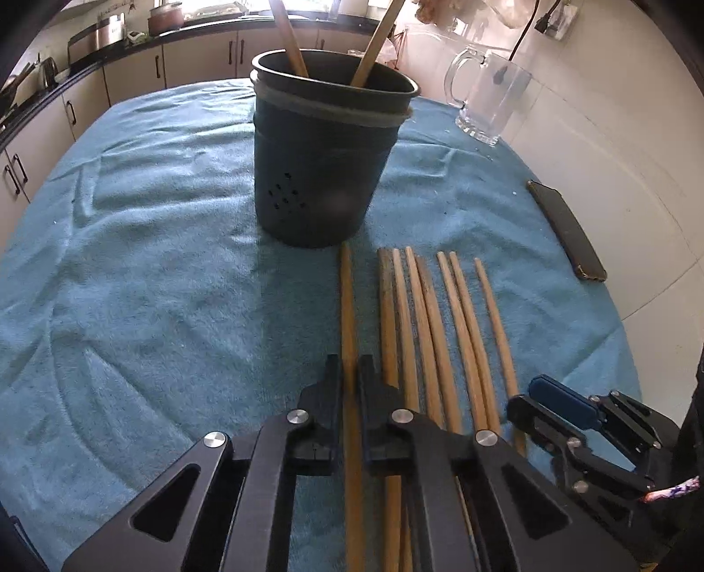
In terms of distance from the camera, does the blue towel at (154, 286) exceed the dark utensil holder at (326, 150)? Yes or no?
yes

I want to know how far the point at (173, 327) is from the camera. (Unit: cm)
11.8

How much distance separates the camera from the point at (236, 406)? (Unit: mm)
108

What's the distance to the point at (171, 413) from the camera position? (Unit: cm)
9.7

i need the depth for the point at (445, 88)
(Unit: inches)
12.3

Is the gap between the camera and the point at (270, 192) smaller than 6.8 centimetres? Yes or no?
no

